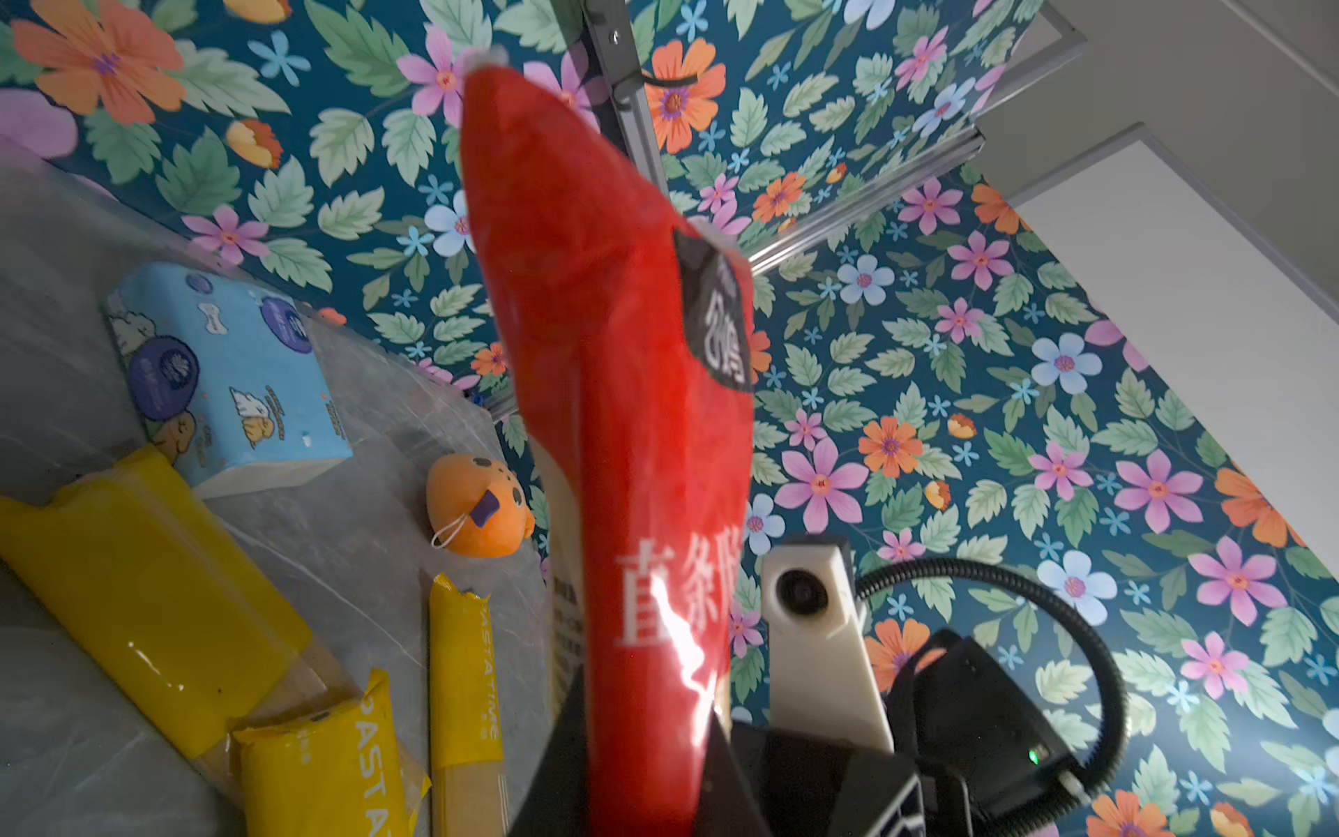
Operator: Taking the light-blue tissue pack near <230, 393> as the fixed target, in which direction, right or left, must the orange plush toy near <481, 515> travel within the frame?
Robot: left
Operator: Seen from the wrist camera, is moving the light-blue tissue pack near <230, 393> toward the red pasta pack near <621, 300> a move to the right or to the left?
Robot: right
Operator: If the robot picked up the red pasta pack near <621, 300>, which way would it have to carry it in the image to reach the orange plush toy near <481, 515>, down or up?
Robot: down
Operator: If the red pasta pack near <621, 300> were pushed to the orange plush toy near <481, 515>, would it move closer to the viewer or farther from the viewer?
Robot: farther
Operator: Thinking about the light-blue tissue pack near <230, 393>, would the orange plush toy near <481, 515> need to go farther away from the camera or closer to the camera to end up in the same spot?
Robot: closer
